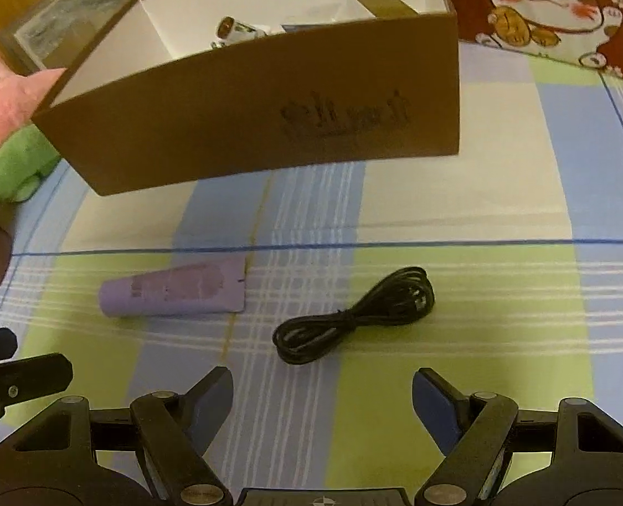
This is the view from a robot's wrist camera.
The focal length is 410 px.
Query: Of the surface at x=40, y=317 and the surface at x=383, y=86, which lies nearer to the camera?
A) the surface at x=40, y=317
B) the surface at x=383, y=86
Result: B
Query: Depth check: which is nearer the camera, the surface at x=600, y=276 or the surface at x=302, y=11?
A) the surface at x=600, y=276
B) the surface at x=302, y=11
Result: A
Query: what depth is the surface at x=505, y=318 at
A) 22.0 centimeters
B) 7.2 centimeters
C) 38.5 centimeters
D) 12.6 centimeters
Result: A
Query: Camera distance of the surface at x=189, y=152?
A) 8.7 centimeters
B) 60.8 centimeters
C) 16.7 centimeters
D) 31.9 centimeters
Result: D
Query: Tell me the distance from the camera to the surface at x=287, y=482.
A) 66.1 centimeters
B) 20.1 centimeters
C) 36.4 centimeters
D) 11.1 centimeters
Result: B
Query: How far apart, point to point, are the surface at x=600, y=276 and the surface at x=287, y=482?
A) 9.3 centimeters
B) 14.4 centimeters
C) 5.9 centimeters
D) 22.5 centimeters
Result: D
